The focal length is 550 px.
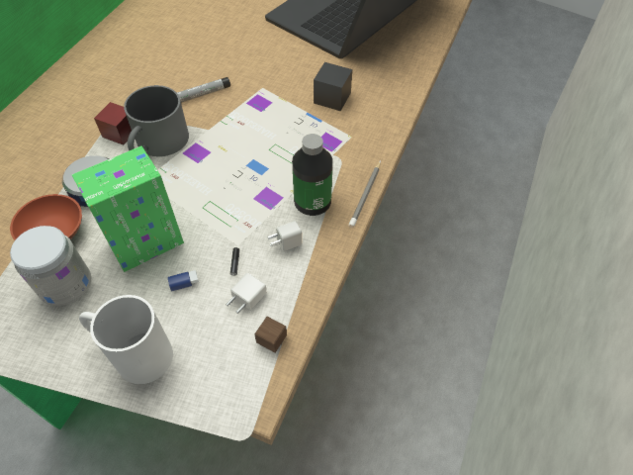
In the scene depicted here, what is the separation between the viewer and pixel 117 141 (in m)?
0.958

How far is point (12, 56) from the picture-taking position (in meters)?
0.991

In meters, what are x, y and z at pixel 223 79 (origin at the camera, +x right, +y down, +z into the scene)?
(-0.175, -0.296, 1.033)

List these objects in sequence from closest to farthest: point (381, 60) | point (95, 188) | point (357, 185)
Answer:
point (95, 188)
point (357, 185)
point (381, 60)

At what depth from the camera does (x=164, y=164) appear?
934 mm

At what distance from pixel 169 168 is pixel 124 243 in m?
0.204

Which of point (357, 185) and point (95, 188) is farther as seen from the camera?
point (357, 185)

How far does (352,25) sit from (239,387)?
682mm

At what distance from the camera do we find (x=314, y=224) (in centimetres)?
86.4

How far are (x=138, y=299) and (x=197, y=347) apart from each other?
0.118 meters

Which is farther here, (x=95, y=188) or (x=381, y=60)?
(x=381, y=60)

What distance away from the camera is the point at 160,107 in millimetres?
968

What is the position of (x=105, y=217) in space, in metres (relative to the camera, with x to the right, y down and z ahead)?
(-0.271, -0.026, 0.713)

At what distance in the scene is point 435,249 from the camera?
1878 millimetres

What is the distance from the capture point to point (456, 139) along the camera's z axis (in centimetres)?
218.5

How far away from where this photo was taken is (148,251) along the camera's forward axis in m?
0.810

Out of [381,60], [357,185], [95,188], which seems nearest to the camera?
[95,188]

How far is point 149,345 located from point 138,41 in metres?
0.728

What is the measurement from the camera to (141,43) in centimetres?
112.6

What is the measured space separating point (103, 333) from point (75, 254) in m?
0.132

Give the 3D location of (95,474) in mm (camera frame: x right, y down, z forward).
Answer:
(-583, 625, 1466)

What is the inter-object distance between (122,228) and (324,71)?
470 mm
